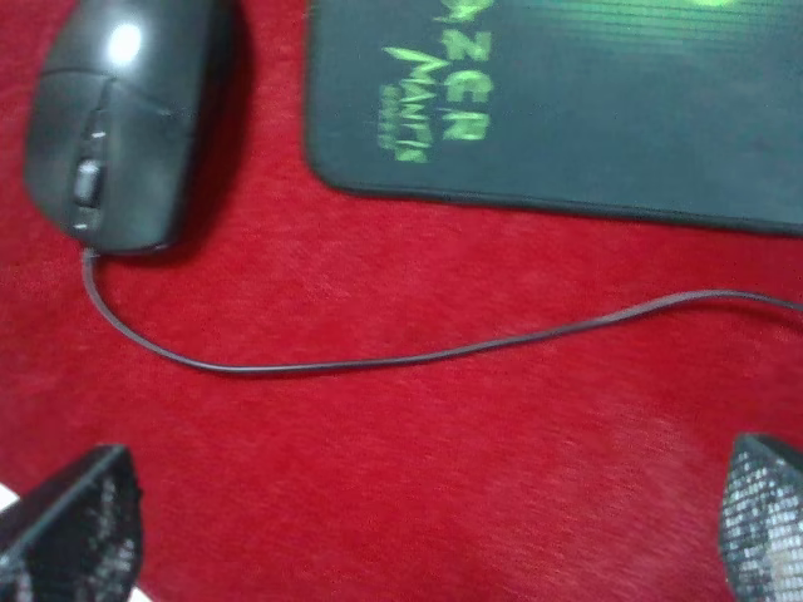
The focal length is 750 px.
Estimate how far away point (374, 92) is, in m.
0.282
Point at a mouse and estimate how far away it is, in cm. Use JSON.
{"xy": [134, 75], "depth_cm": 25.2}
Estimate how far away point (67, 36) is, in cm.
25.6
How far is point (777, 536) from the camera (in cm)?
10.3
